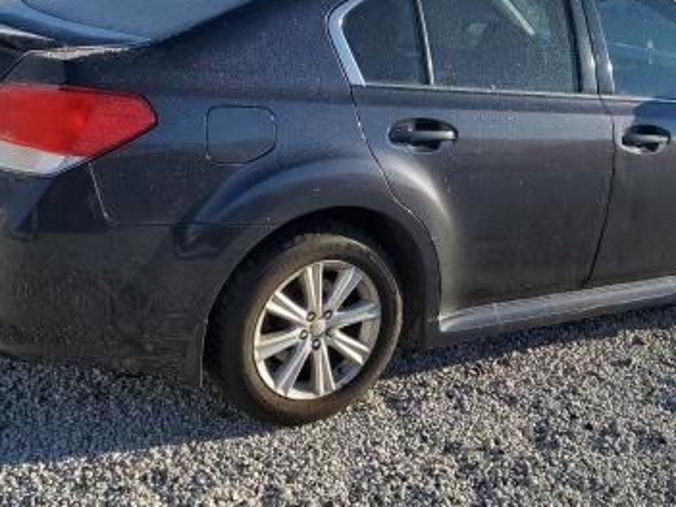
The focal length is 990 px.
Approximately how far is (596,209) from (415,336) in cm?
91

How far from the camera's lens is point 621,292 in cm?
414

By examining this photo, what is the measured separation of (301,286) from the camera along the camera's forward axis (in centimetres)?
334

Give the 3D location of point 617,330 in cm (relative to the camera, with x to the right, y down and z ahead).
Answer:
(130, 36, 457)

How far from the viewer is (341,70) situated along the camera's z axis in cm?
331

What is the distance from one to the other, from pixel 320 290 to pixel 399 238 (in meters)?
0.34

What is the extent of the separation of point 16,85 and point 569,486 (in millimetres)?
2117

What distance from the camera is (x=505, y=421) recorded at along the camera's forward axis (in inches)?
143

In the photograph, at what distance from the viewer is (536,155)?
145 inches

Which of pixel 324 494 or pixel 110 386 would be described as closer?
pixel 324 494

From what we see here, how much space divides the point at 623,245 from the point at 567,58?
810 millimetres

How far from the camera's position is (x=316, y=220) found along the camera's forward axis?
332 centimetres

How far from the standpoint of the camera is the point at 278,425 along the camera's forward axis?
3.47 m

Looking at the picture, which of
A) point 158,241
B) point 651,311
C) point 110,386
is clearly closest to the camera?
point 158,241

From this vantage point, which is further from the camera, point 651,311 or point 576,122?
point 651,311

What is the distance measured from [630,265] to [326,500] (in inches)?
70.6

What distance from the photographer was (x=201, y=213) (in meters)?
3.05

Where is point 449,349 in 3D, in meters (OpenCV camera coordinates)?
(0.48, 0.41, 4.23)

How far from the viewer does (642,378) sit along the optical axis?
4.07 metres

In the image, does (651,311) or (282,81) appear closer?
(282,81)

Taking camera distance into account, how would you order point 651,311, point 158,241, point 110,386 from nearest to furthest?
1. point 158,241
2. point 110,386
3. point 651,311

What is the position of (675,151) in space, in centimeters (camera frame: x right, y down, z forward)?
(141, -42, 406)

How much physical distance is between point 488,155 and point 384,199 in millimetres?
484
